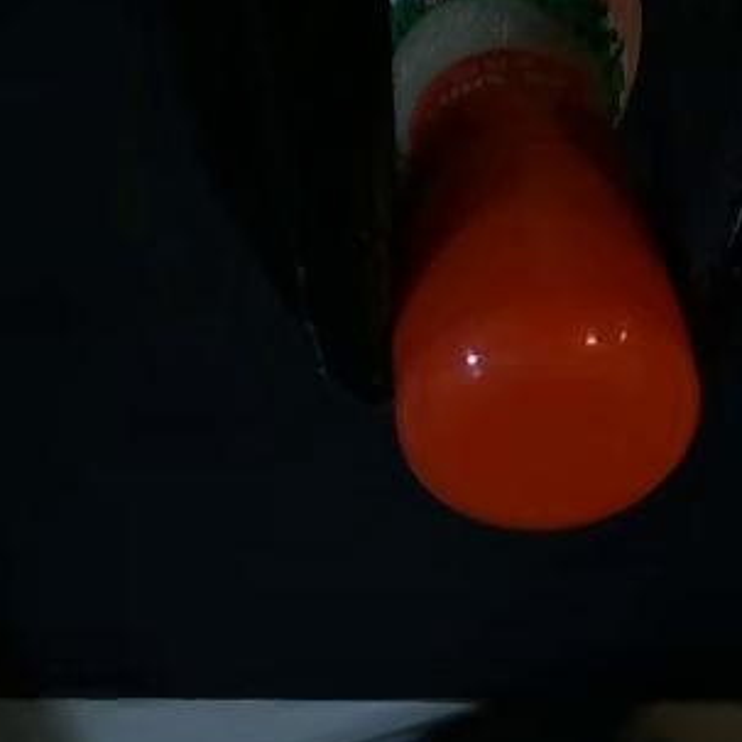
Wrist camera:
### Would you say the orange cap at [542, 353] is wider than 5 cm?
No.

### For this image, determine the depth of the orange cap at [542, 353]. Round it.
Approximately 7 cm.

